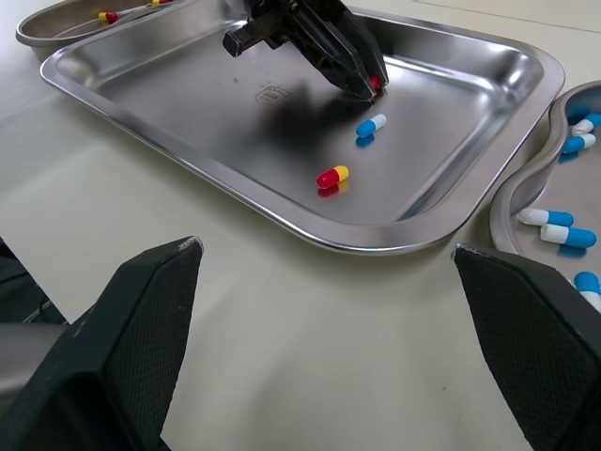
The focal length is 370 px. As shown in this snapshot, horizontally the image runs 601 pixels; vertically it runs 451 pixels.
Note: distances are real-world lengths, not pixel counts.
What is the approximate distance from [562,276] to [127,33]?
13.16 inches

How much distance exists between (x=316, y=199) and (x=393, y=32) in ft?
0.57

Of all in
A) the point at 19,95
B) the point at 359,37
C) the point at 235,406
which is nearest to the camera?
the point at 235,406

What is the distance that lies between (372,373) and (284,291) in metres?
0.05

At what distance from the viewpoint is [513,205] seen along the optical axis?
155 millimetres

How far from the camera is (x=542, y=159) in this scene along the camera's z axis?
15.6 cm

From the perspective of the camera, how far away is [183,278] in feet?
0.29

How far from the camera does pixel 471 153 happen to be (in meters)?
0.20

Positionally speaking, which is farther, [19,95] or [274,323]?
[19,95]

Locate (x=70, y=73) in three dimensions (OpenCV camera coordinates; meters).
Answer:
(-0.167, -0.113, 0.262)

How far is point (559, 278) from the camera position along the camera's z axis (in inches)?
2.84

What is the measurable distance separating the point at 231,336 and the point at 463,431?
85 mm

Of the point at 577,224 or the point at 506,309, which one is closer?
the point at 506,309

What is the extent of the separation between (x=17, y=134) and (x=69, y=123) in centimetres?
3.4

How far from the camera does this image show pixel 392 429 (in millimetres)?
116

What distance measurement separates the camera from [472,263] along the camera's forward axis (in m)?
0.09

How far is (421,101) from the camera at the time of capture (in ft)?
0.81

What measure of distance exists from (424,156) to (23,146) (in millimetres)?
259

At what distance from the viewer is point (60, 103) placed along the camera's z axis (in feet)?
0.92

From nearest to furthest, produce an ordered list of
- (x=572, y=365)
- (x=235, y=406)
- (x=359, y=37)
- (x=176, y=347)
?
(x=572, y=365) → (x=176, y=347) → (x=235, y=406) → (x=359, y=37)

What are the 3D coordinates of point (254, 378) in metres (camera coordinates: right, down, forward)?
(-0.017, 0.053, 0.130)

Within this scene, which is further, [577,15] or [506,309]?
[577,15]

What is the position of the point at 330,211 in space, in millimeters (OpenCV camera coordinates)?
(14, -8, 177)
